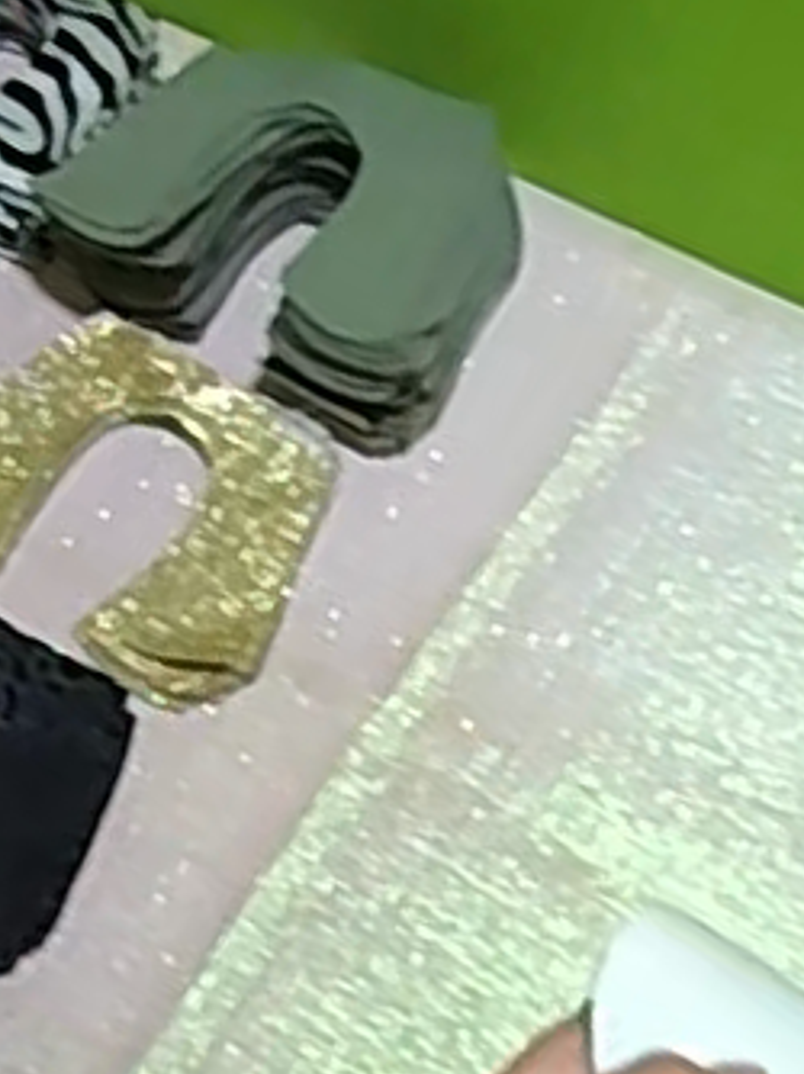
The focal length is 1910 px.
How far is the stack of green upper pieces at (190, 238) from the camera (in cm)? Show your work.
Endpoints: (50, 177), (453, 392)
Physical size ≈ 18.7 cm
Apparent size = √((453 − 50)² + (392 − 177)²) = 457 px
Distance from the camera = focal length × physical size / apparent size = 1910 × 18.7 / 457 = 78.2 cm
